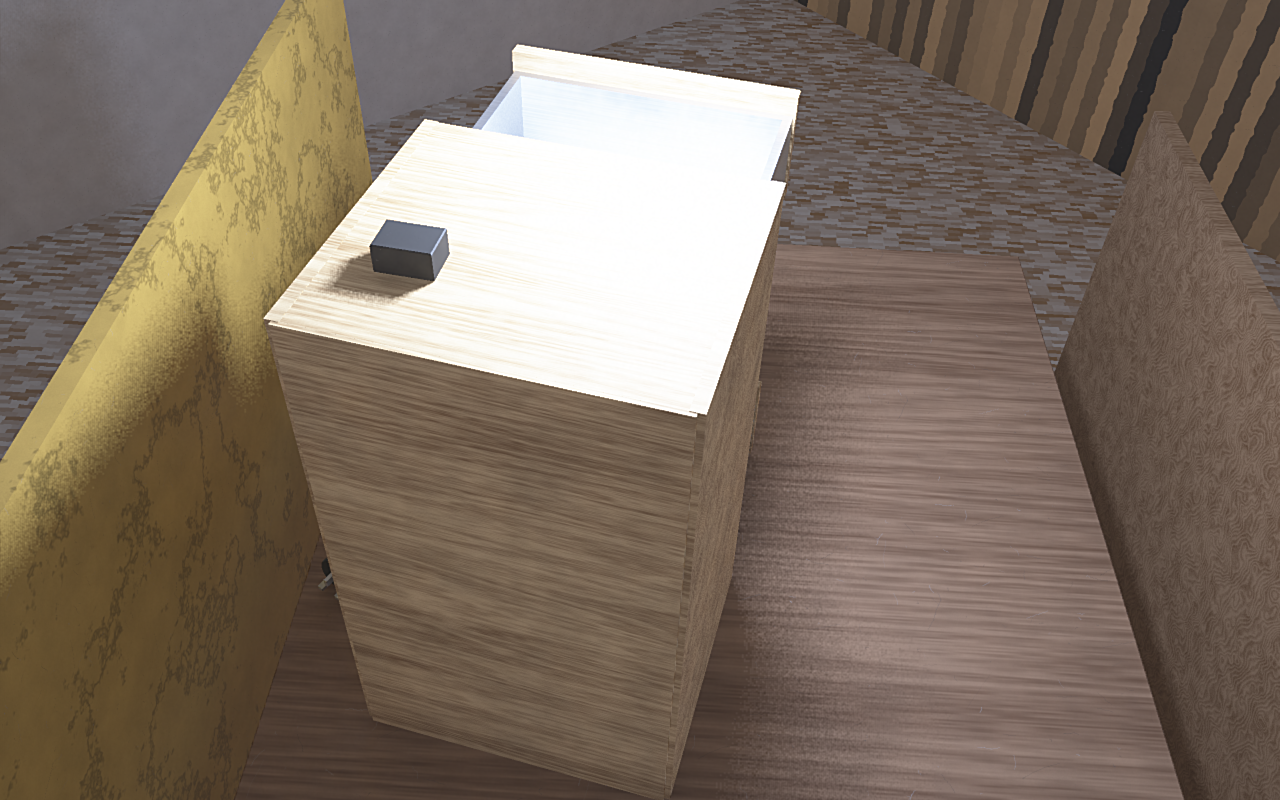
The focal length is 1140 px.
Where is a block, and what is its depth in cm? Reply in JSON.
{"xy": [410, 250], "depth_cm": 73.9}
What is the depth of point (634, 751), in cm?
96.0
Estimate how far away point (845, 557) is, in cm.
120.6
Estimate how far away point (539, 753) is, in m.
1.009
